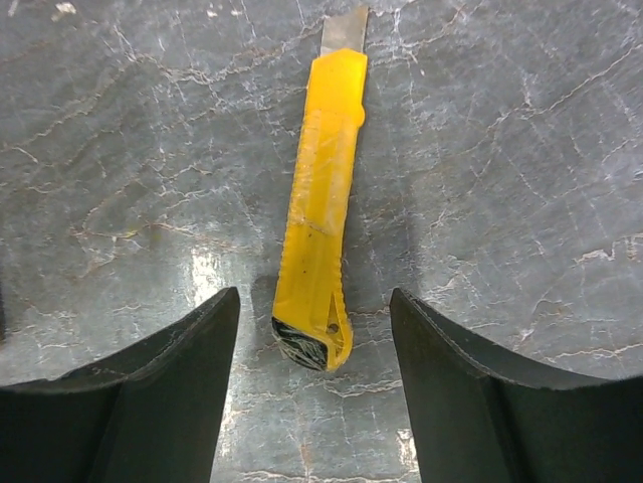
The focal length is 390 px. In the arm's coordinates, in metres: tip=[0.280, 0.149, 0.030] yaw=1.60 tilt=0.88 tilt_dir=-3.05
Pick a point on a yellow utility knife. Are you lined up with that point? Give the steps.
Yellow utility knife: at (311, 326)
Going straight down, the gripper lands at: (315, 296)
Offset right in the picture ~ -0.001 m
Offset up in the picture ~ -0.012 m
Picture right, in the arm's axes = (cos(yaw), sin(yaw)) = (cos(1.60), sin(1.60)) = (-0.029, 1.000)
Picture up, in the arm's axes = (-sin(yaw), cos(yaw)) = (-1.000, -0.029)
Move = offset right * picture right + offset up * picture up = -0.001 * (-0.029, 1.000) + (-0.012) * (-1.000, -0.029) = (0.012, -0.001) m
Goal = tip + move = (0.280, 0.149) + (0.012, -0.001) = (0.292, 0.148) m
Distance to move = sqrt(0.012**2 + (-0.001)**2) = 0.012 m
Lined up (within 0.02 m)? 0.012 < 0.02, so yes
